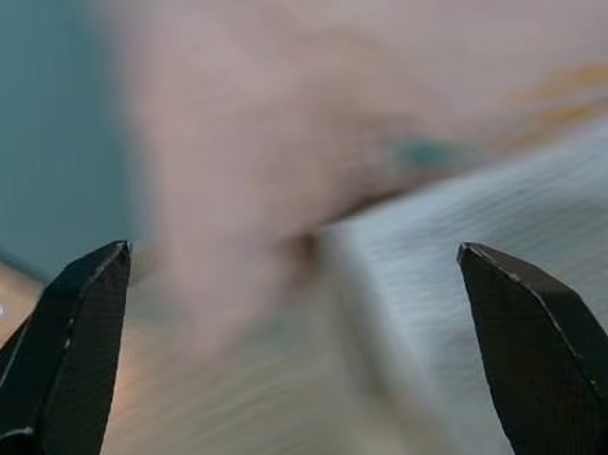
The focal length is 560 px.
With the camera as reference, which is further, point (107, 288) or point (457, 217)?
point (457, 217)

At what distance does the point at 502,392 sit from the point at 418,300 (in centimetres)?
12.3

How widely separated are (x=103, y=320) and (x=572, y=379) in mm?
68

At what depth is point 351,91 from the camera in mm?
213

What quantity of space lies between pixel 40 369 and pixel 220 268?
182 millimetres

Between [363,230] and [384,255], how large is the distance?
0.014m

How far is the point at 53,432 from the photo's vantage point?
67 mm

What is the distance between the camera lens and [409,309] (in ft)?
0.732

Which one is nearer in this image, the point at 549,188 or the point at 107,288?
the point at 107,288

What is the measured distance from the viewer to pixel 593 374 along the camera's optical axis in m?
0.077

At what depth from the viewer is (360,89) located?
0.212 metres

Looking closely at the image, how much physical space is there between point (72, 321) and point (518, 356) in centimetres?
6.8

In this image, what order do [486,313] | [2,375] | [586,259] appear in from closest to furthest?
[2,375], [486,313], [586,259]

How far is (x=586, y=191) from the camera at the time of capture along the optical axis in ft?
0.712

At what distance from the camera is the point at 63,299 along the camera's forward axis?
80mm

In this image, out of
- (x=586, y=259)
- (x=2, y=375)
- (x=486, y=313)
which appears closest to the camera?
(x=2, y=375)

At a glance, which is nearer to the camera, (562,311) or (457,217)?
(562,311)

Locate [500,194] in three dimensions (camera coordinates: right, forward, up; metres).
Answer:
(0.077, 0.230, 0.013)

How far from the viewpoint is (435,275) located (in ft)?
0.740

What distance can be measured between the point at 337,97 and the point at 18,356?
166 millimetres

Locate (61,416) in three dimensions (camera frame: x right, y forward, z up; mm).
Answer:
(-31, 70, -24)

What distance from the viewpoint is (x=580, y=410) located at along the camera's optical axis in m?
0.078

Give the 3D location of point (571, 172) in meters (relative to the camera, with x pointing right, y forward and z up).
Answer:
(0.101, 0.223, 0.021)
